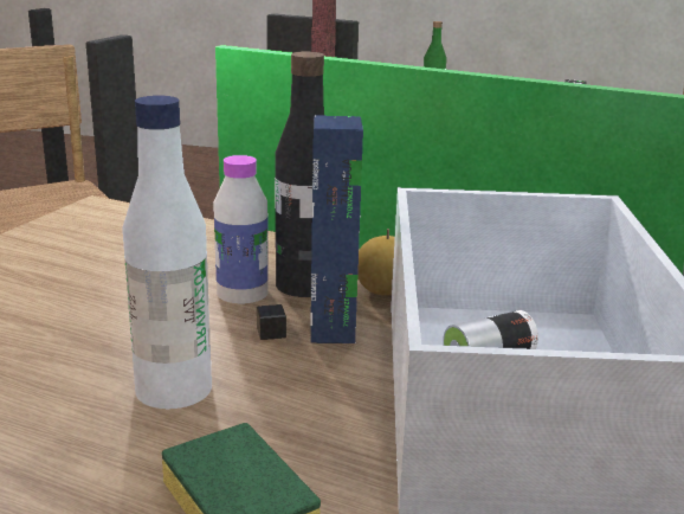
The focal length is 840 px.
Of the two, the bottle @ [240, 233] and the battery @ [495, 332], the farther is the bottle.
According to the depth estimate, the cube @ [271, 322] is seventy-four centimetres from the camera.
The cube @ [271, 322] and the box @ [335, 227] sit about eleven centimetres from each other.
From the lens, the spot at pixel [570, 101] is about one hundred ten centimetres away.
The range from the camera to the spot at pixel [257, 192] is seventy-eight centimetres.
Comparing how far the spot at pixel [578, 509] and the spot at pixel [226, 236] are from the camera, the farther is the spot at pixel [226, 236].
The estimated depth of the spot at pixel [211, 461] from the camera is fifty-four centimetres.
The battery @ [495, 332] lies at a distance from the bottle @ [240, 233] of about twenty-nine centimetres.
